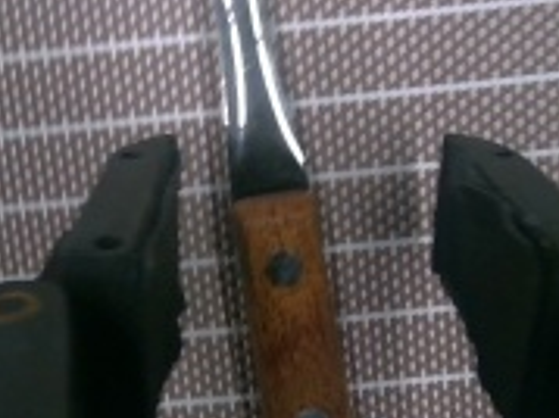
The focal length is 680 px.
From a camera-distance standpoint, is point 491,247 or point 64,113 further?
point 64,113

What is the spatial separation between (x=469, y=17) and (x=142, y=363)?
0.077m

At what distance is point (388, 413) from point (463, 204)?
0.055 meters

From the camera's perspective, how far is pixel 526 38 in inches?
4.41

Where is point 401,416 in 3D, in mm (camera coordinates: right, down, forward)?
(22, 37, 127)

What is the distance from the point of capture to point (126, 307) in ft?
0.224

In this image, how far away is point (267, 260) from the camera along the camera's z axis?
0.108m

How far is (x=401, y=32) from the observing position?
111 mm

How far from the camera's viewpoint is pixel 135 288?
0.223ft

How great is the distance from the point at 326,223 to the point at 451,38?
0.122 ft

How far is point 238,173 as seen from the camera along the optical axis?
0.370 feet

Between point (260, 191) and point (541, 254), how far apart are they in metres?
0.052

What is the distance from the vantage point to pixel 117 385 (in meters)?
0.072

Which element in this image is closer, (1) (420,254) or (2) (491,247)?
(2) (491,247)

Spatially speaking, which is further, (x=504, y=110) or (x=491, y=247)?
(x=504, y=110)

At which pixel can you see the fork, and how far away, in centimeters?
[270,148], 11.2 centimeters

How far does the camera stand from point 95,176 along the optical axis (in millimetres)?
114

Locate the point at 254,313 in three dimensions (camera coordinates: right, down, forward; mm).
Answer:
(-4, 16, 111)
